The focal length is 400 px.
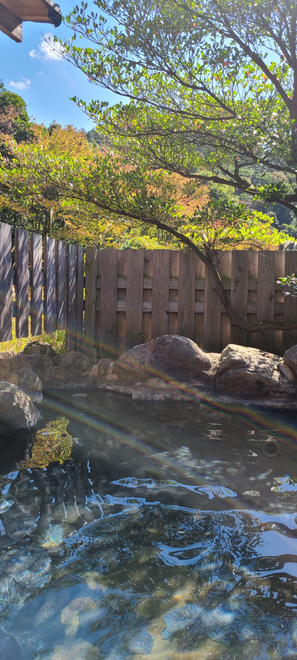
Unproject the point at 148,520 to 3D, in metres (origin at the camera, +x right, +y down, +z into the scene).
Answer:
(0.00, 1.11, 2.32)

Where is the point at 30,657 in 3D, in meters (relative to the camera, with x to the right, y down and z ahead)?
(-0.44, 1.22, 1.50)

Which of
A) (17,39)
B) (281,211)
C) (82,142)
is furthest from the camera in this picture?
(281,211)

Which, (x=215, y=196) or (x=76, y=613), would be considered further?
(x=215, y=196)

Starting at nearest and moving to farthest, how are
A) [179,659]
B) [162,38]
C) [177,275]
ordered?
[179,659]
[162,38]
[177,275]

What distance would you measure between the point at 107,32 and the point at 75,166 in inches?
64.0

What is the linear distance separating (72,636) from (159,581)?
0.45 m

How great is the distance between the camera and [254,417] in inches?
169

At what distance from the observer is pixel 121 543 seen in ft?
6.97

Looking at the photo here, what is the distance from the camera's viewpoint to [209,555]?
6.75ft

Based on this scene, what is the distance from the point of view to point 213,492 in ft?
8.73

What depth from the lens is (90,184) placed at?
5.65 m

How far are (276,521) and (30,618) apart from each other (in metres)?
1.41

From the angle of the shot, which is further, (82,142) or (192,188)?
(82,142)

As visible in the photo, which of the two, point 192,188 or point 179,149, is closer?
point 179,149

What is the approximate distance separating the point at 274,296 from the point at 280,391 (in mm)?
1593

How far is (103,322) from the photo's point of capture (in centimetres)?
616

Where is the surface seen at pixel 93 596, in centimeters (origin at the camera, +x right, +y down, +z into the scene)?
(-24, 118, 178)

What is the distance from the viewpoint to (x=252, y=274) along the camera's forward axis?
582 centimetres

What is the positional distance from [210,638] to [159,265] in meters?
4.82

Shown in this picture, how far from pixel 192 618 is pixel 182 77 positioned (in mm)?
5450

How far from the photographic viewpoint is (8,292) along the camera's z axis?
4219mm

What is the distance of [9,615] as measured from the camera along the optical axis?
1.68m
